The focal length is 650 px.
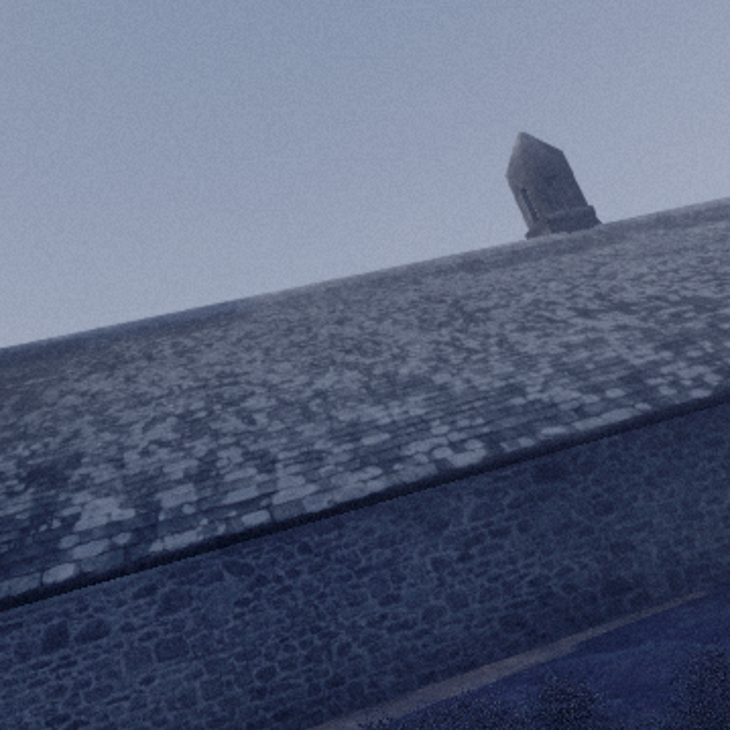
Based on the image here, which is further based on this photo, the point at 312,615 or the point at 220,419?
the point at 220,419

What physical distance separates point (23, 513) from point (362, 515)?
229 inches

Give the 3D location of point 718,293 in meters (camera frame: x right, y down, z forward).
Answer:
(8.54, -1.85, 16.89)

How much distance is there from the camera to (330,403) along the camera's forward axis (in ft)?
44.1

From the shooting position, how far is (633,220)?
22027 millimetres

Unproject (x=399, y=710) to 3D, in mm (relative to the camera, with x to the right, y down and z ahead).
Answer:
(401, 4741, 9850)

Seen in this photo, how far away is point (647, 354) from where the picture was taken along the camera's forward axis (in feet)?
47.2

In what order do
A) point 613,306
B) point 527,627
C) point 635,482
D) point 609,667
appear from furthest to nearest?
point 613,306 > point 635,482 > point 527,627 > point 609,667

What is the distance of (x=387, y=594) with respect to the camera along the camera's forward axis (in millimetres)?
10906

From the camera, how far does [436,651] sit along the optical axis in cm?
1086

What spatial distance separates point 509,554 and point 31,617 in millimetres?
7522

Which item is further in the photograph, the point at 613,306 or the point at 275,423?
the point at 613,306

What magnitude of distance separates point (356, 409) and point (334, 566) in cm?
332

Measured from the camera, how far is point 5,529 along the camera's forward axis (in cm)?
1071

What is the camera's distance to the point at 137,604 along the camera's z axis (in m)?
10.0

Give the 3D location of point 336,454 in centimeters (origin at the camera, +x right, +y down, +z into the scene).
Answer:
(-58, 156, 1202)

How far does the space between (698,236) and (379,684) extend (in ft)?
55.0

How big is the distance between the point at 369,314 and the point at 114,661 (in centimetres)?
1005

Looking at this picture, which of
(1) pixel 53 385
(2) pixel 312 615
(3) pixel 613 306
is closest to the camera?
(2) pixel 312 615

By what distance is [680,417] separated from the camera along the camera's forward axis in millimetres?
12937

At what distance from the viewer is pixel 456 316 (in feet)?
54.8

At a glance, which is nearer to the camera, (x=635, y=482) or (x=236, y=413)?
(x=635, y=482)

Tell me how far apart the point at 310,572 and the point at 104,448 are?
15.8 ft
